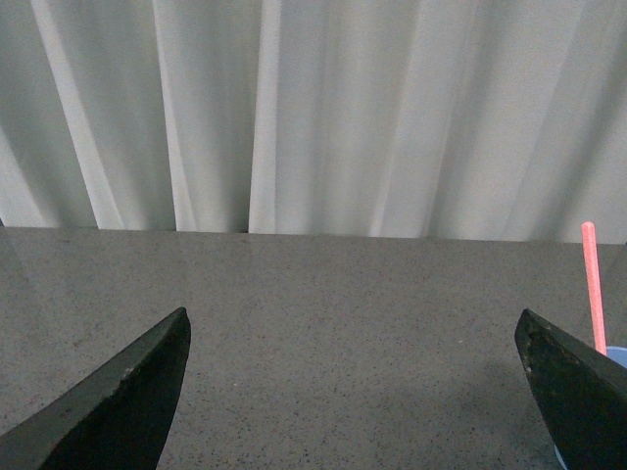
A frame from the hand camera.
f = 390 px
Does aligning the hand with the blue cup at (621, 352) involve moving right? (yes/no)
Yes
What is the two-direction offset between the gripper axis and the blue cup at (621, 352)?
Move the gripper 9.9 in right and 6.9 in down.
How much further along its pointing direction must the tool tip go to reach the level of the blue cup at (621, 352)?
Roughly 6.2 in ahead of the tips.
